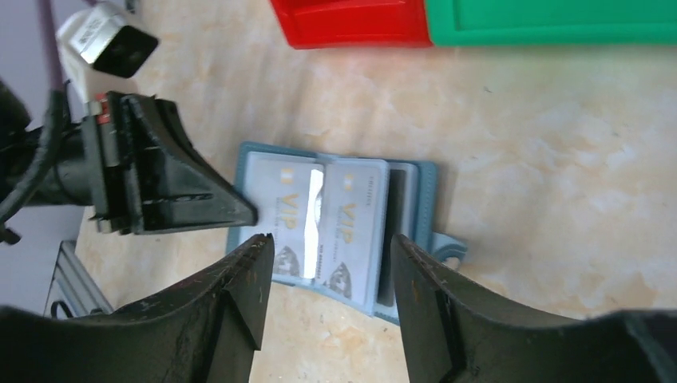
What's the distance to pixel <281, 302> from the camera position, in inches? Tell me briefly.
The range from the camera to pixel <281, 302> is 11.2 inches.
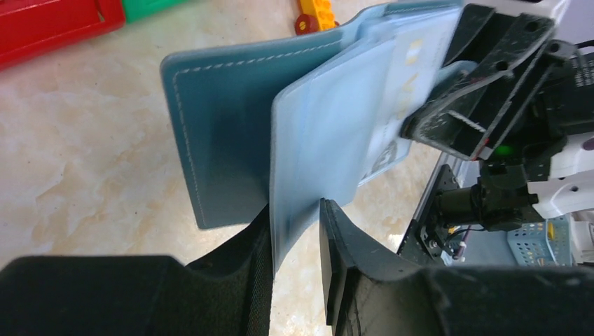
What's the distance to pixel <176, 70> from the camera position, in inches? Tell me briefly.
The range from the camera to pixel <176, 70> is 3.2 inches.
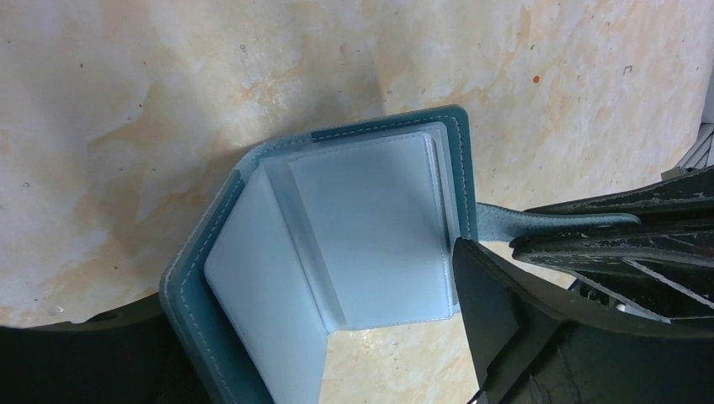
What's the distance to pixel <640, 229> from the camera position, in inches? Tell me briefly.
The range from the camera to pixel <640, 229> is 5.0 inches.
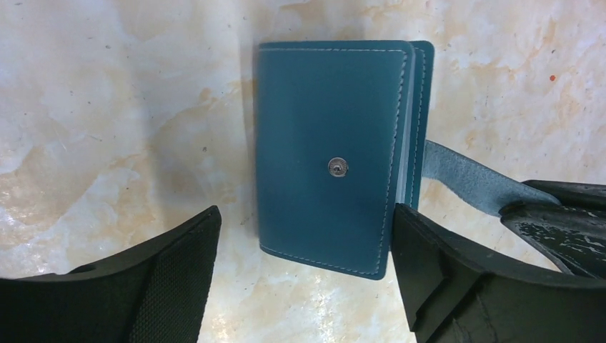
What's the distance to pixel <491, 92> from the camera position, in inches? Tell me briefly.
The range from the camera to pixel <491, 92> is 9.1 inches.
